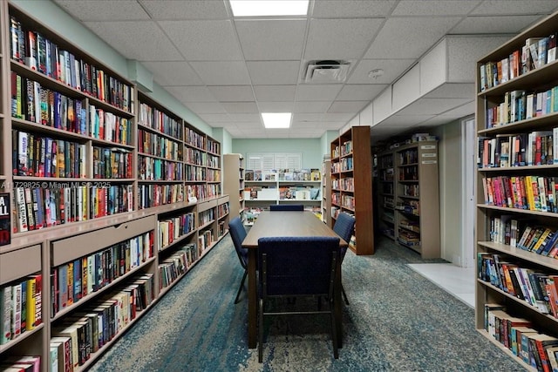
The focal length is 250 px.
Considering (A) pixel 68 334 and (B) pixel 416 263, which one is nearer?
(A) pixel 68 334

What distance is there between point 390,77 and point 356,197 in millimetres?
1864

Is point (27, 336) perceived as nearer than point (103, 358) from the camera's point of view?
Yes

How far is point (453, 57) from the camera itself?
2.36 m

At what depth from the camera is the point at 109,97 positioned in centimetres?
220

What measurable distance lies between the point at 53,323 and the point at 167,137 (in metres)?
2.27

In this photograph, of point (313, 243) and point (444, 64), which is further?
point (444, 64)

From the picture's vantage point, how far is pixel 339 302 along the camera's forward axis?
74.1 inches

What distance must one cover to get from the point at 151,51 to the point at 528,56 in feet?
10.6

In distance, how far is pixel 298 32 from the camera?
2.31m

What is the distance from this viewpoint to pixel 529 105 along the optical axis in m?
1.76

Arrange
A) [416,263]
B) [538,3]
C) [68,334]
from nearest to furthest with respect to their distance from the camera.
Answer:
1. [68,334]
2. [538,3]
3. [416,263]

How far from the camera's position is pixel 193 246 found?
3.60 metres

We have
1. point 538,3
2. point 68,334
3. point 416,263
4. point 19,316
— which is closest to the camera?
point 19,316

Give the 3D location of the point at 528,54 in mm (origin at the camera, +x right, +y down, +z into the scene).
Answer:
(1716, -905, 1722)

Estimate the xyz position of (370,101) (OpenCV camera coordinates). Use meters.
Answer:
(1.54, -1.42, 4.20)

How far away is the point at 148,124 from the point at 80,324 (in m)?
2.07

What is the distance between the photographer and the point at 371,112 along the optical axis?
4195 millimetres

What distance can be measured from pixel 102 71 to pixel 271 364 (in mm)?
2663

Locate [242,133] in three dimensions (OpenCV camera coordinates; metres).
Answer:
(-1.00, -1.45, 6.92)

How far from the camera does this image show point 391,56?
8.95ft

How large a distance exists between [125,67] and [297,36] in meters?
1.95

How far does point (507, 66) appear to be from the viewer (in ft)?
6.17
